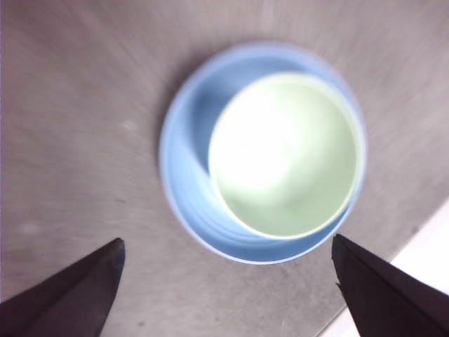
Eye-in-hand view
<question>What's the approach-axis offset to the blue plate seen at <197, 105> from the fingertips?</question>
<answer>I'd say 19.2 cm.</answer>
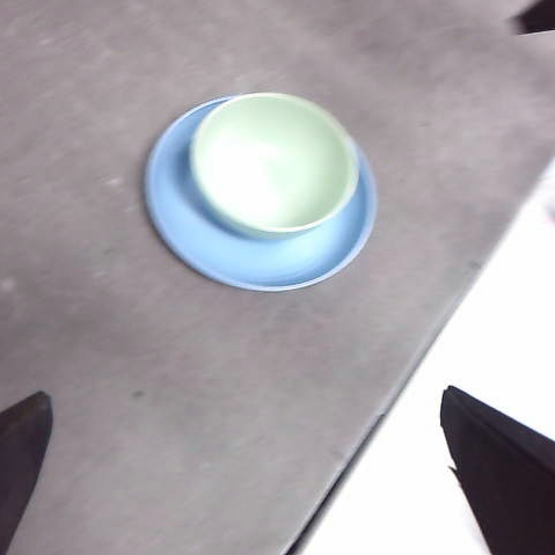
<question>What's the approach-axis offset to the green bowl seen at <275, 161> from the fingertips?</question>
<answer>I'd say 39.6 cm.</answer>
